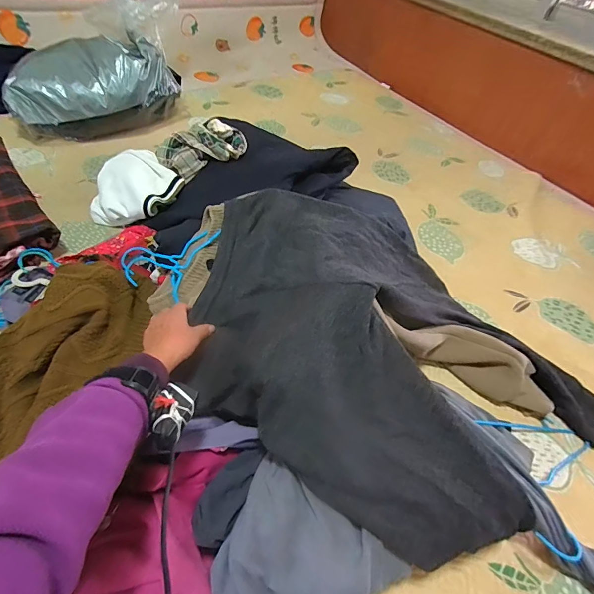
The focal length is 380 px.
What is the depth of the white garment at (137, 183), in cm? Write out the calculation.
Endpoints: (96, 185), (184, 185)
Physical size: about 22.2 cm
Size in the image = 184 - 96 = 88 px
Distance = focal length * physical size / size in the image = 380 * 22.2 / 88 = 95.9 cm
